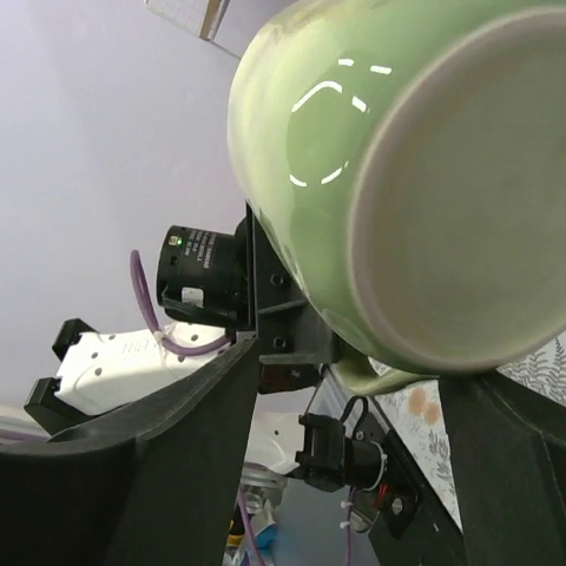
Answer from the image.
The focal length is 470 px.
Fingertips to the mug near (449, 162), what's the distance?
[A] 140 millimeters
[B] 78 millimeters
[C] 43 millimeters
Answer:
B
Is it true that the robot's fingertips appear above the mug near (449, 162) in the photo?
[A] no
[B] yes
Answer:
A
